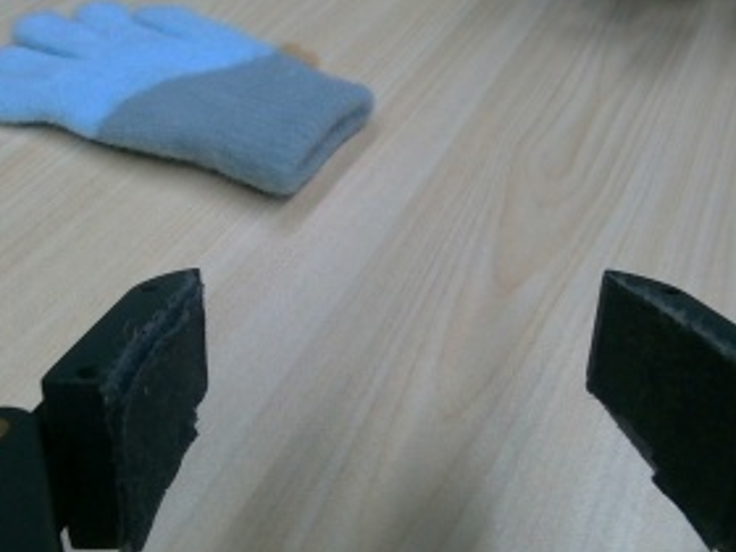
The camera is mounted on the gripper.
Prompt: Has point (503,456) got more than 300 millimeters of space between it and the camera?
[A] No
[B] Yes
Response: A

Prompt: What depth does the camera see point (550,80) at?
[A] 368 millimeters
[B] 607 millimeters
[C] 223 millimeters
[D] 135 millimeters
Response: C

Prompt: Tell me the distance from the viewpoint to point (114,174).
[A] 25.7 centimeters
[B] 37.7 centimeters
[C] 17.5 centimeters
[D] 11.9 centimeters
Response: C

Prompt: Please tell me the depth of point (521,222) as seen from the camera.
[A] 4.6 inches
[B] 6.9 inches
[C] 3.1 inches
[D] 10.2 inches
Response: B

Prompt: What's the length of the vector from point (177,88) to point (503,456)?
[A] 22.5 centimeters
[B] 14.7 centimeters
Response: B

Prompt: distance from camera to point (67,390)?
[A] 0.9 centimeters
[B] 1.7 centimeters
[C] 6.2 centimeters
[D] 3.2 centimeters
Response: C

